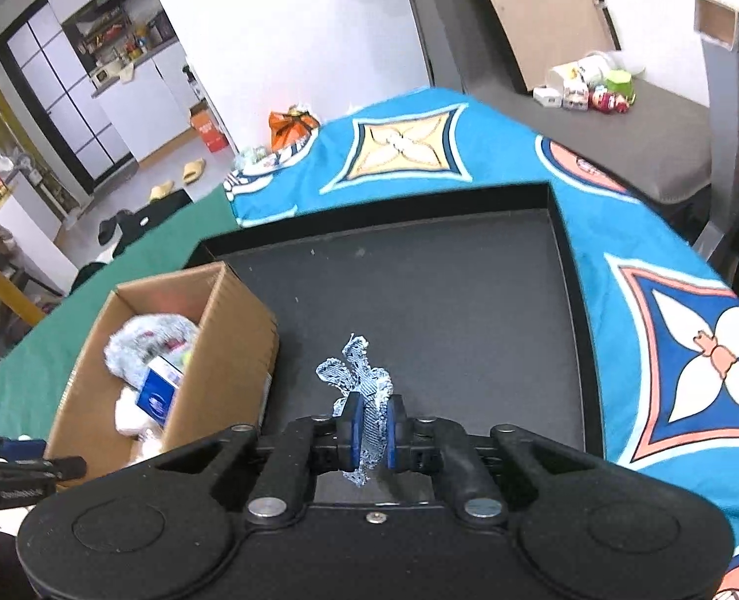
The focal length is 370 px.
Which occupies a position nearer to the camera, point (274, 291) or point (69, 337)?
point (274, 291)

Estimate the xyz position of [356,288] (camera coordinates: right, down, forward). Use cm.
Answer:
(-1.2, -1.0, 33.2)

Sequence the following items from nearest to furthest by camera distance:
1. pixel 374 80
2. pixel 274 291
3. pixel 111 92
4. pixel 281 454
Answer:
pixel 281 454
pixel 274 291
pixel 374 80
pixel 111 92

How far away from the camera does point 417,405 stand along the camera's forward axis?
247 mm

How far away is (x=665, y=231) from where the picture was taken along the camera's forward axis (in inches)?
10.10

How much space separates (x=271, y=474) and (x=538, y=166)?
0.402 metres

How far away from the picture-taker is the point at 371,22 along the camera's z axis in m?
1.195

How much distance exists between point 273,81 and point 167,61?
1.337m

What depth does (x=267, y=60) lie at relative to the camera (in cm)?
116.2

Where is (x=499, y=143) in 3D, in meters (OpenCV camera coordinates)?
(0.159, -0.194, 0.405)

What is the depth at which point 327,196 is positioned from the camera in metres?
0.447

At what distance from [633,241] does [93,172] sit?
3.603 m

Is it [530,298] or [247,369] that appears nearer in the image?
[247,369]

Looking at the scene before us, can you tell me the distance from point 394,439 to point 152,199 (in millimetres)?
2038

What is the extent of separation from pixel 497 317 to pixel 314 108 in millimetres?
1401

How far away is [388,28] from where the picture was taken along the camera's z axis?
1.236m

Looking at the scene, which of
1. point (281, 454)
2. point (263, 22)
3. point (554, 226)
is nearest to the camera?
point (281, 454)

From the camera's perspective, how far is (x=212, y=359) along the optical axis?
0.720 feet

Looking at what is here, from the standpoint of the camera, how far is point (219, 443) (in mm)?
81

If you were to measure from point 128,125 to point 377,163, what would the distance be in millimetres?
2511

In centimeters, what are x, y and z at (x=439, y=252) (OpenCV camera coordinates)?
(6.3, -4.3, 32.7)

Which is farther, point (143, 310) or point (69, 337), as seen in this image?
point (69, 337)

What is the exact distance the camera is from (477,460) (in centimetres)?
7.2
